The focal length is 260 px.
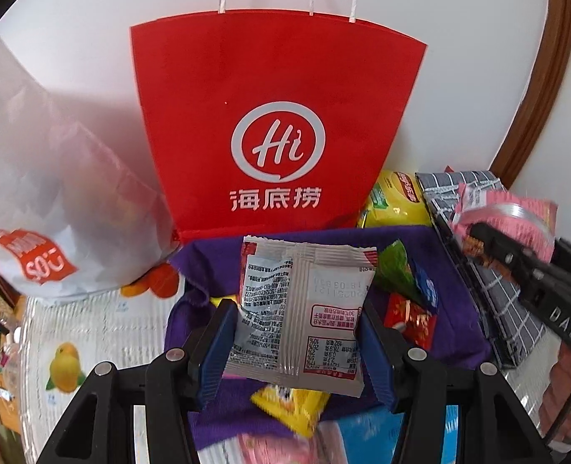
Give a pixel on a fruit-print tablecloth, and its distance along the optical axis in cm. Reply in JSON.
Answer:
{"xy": [91, 325], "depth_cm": 23.0}

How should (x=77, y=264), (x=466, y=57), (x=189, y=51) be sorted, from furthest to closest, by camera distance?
(x=466, y=57) → (x=77, y=264) → (x=189, y=51)

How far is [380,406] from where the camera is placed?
0.556ft

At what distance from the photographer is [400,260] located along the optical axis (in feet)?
0.884

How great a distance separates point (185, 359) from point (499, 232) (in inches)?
7.08

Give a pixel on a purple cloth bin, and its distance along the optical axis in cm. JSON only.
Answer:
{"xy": [224, 267], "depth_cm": 29.8}

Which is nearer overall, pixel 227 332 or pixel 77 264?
pixel 227 332

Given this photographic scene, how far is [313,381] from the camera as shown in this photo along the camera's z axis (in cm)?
10.1

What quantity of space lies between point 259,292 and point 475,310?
28.8cm

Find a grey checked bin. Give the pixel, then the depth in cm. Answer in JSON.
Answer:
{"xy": [504, 296], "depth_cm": 26.7}

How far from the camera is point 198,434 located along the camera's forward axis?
156 millimetres

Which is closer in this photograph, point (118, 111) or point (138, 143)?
point (118, 111)

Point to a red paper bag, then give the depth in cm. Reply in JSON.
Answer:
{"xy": [275, 123], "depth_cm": 19.9}

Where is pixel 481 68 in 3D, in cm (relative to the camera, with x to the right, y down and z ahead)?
(34.0, -29.4, 28.2)

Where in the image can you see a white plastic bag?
[40,183]

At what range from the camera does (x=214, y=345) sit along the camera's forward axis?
8.3 cm

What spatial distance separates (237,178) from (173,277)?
0.496ft

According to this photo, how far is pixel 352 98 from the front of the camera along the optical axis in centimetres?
18.8

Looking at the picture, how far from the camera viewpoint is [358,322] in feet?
0.338

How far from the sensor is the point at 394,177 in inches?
14.89

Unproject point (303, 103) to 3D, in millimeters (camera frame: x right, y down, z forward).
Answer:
(14, -103, 188)

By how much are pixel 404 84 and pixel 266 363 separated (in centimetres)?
22.7

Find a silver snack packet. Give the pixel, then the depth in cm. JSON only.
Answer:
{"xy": [300, 308], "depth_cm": 10.7}
